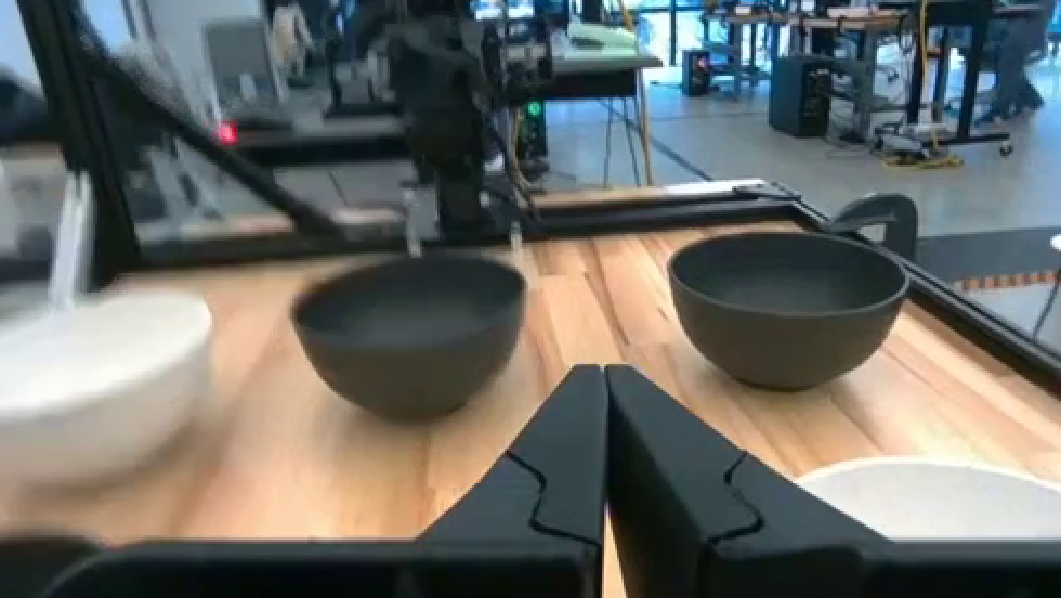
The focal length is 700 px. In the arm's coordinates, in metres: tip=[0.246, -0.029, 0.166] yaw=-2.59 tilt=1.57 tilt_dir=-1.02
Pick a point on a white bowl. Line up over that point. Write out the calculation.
White bowl: pixel (105, 397)
Where the gripper would land: below the image
Offset right in the image ~ -0.244 m
Offset up in the image ~ 0.217 m
Image right, in the arm's axes = (cos(yaw), sin(yaw)) = (cos(-2.59), sin(-2.59)) = (-0.852, -0.524)
Image up, in the arm's axes = (-sin(yaw), cos(yaw)) = (0.524, -0.852)
Move = offset right * image right + offset up * image up = -0.244 * (-0.852, -0.524) + 0.217 * (0.524, -0.852) = (0.322, -0.057) m
Goal = tip + move = (0.246, -0.029) + (0.322, -0.057) = (0.568, -0.086) m
Length of the move = sqrt(0.322**2 + (-0.057)**2) = 0.327 m
Already lined up (within 0.02 m)? 0.327 >= 0.02, so no
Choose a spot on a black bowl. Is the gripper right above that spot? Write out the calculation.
Black bowl: pixel (789, 297)
Where the gripper would land: below the image
Offset right in the image ~ 0.166 m
Offset up in the image ~ 0.385 m
Image right, in the arm's axes = (cos(yaw), sin(yaw)) = (cos(-2.59), sin(-2.59)) = (-0.852, -0.524)
Image up, in the arm's axes = (-sin(yaw), cos(yaw)) = (0.524, -0.852)
Move = offset right * image right + offset up * image up = 0.166 * (-0.852, -0.524) + 0.385 * (0.524, -0.852) = (0.060, -0.415) m
Goal = tip + move = (0.246, -0.029) + (0.060, -0.415) = (0.306, -0.444) m
Length of the move = sqrt(0.060**2 + (-0.415)**2) = 0.419 m
Lined up (within 0.02 m)? 0.419 >= 0.02, so no
